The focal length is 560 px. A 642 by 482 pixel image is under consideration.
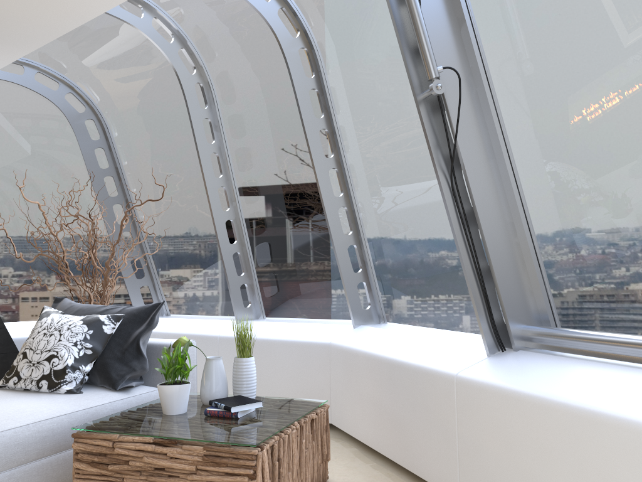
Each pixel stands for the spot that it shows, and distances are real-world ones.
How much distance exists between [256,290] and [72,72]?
9.15 feet

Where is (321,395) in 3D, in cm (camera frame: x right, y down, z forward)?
(1, 112, 405)

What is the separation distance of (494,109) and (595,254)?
0.80m

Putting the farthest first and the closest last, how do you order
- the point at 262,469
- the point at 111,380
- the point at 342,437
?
the point at 342,437, the point at 111,380, the point at 262,469

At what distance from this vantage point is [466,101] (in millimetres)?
2622

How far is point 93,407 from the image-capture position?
3.09 meters

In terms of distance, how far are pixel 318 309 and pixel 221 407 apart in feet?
6.79

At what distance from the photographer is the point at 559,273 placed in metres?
2.56

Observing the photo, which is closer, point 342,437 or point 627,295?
point 627,295

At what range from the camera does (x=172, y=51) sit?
14.7 feet

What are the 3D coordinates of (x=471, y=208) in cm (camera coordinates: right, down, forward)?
(73, -16, 269)

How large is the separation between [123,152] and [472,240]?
418cm

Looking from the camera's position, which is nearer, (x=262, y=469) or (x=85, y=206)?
(x=262, y=469)

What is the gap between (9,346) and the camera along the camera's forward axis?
4.34m

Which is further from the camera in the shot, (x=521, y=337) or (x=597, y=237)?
(x=521, y=337)

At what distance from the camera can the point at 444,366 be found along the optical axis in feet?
9.03

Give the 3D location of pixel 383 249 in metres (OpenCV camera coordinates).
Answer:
(0.45, 0.06, 4.03)

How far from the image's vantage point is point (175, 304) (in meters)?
5.82

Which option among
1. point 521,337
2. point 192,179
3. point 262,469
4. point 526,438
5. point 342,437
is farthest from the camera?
point 192,179

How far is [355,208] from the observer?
4.21 metres

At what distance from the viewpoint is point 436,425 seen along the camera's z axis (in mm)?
2738

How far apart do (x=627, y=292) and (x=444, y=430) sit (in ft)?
3.43

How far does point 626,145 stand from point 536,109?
45 centimetres
